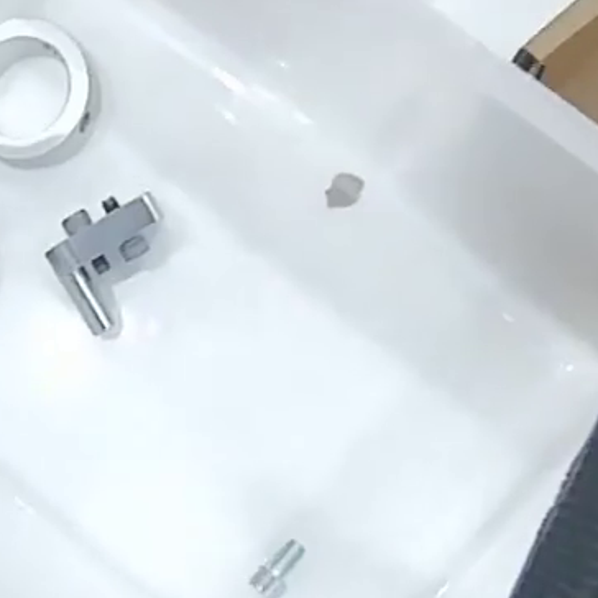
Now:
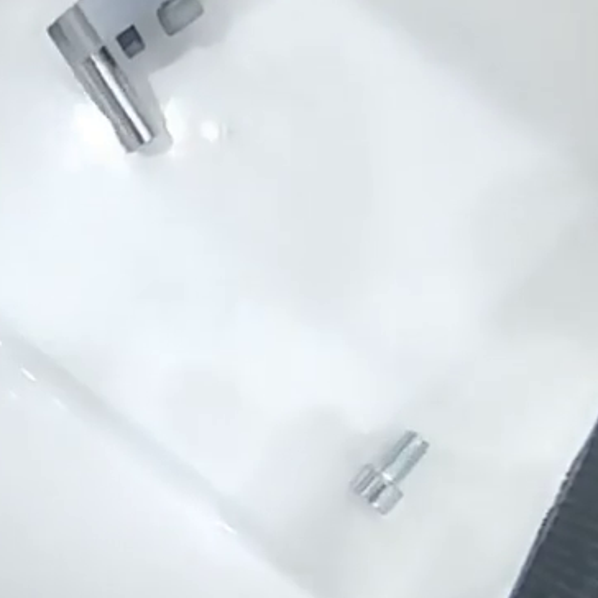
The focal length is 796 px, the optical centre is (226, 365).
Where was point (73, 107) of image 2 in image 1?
[57, 306]
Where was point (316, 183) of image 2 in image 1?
[224, 362]
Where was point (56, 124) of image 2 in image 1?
[44, 316]
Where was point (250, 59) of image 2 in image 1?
[181, 280]
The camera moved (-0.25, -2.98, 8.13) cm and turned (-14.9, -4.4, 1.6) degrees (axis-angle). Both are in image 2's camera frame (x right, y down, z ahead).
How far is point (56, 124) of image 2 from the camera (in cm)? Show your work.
In image 1: (44, 316)
Lens distortion: small
Corrected for the turn = (44, 316) rotated by (14.9, 4.4, -1.6) degrees = (96, 107)
Disparity in x = 96 − 56 = 40 px
Pixels from centre = 96 − 226 = -130 px
Depth = (focal length × move right − pixels from centre × move ahead) / disparity = (796 × (-0.25) − (-130) × 8.13) / 40 = (-199 − (-1056.9)) / 40 = 857.9 / 40 = 21.4 cm
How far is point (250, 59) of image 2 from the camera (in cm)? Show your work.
In image 1: (181, 280)
Lens distortion: small
Corrected for the turn = (181, 280) rotated by (14.9, 4.4, -1.6) degrees = (236, 60)
Disparity in x = 236 − 250 = -14 px
Pixels from centre = 236 − 226 = 10 px
Depth = (focal length × move right − pixels from centre × move ahead) / disparity = (796 × (-0.25) − 10 × 8.13) / (-14) = (-199 − 81.3) / (-14) = -280.3 / (-14) = 20.0 cm
